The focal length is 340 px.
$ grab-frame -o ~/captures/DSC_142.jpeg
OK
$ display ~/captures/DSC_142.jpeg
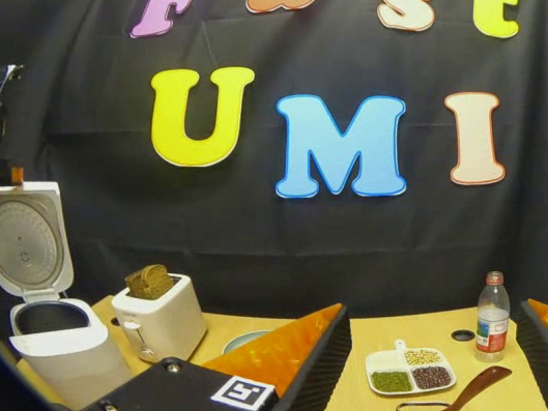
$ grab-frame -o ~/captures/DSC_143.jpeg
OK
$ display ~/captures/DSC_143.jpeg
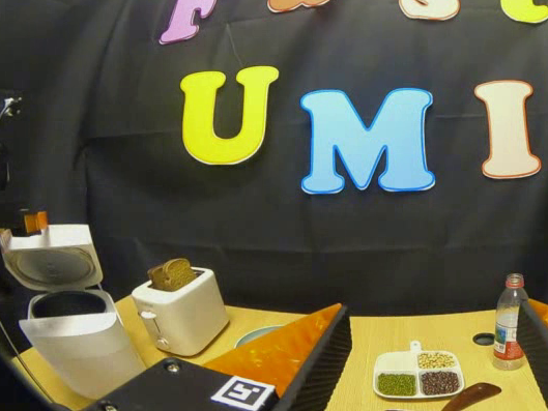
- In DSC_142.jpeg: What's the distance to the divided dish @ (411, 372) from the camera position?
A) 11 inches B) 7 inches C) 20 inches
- C)
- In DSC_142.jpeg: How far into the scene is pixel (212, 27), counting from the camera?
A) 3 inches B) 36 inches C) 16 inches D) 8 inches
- B)
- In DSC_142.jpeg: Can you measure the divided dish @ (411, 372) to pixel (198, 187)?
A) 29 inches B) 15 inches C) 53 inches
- A)
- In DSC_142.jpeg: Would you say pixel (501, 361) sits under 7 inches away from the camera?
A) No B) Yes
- A)
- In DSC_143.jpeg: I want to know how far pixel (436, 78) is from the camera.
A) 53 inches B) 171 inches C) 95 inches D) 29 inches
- D)
